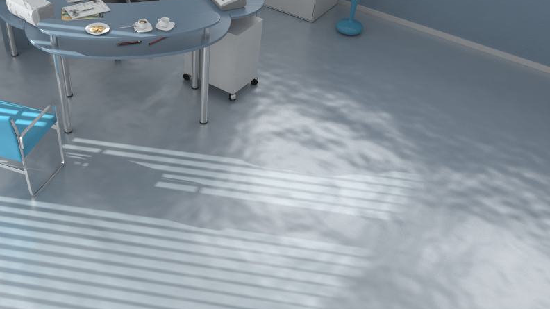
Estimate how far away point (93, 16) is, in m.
4.567
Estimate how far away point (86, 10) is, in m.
4.606
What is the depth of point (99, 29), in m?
4.101
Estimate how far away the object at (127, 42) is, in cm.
425.9
